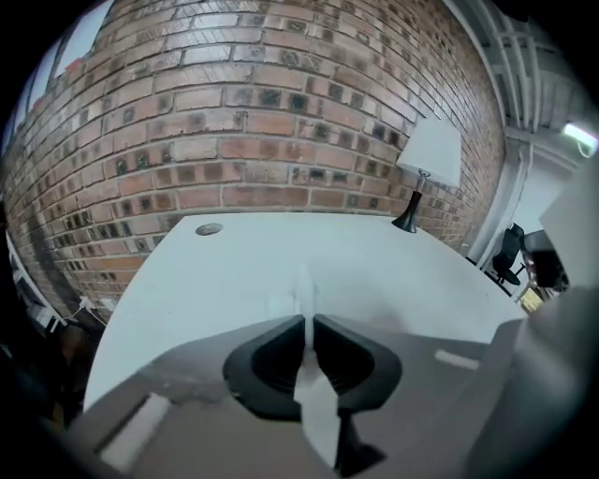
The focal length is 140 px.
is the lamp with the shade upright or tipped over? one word upright
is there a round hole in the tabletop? yes, near the back left
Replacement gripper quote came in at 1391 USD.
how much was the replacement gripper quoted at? 1391 USD
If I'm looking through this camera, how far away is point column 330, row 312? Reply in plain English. The camera sees point column 330, row 312 at a depth of 0.150 m.
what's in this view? A fisheye view past black gripper fingers of a mostly bare white table against a brick wall, with a white-shaded lamp at the back right.
